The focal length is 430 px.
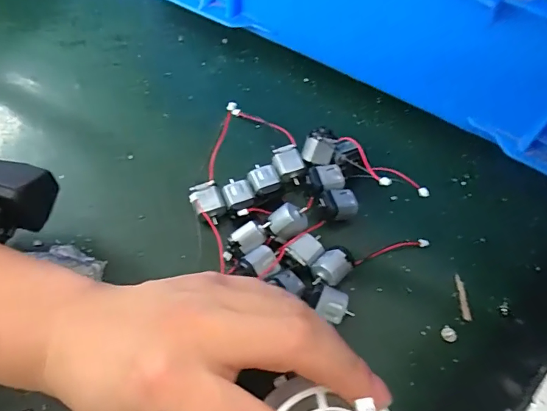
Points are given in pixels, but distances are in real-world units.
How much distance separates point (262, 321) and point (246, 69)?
0.240m

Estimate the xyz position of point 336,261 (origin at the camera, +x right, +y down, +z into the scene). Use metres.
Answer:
(0.037, 0.032, 0.252)

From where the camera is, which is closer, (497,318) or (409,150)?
(497,318)

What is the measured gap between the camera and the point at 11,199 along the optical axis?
0.215 meters

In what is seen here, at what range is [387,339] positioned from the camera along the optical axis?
0.837 feet

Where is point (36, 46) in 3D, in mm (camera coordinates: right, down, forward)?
(-191, -128, 349)

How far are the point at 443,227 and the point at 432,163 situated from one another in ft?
0.156

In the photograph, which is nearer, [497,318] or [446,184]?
[497,318]

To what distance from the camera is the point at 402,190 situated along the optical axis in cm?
29.6

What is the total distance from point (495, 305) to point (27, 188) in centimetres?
27.2

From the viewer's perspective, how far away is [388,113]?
31.9cm

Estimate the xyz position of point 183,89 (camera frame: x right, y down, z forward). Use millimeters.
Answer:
(-69, -88, 332)

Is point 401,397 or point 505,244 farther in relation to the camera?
point 505,244

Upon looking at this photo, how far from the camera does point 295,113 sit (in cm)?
32.7

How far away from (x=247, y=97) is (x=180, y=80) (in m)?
0.054

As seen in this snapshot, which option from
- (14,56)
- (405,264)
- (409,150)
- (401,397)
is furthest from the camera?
(14,56)

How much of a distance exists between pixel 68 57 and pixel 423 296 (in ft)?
1.042

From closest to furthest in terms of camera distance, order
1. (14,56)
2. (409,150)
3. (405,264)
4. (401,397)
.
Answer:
(401,397)
(405,264)
(409,150)
(14,56)

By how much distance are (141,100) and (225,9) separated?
0.095m

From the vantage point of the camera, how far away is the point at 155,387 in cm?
13.9

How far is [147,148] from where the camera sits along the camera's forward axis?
1.019 feet

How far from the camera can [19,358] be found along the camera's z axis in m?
0.177

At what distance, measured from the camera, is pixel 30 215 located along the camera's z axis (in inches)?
9.04
